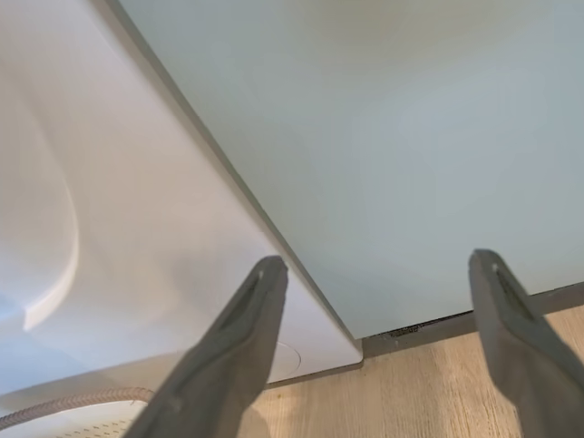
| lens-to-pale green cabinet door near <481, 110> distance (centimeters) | 25.7 |
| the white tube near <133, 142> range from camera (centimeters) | White tube not visible. |
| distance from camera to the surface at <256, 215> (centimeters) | 33.7 |
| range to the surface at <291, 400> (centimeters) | 54.1 |
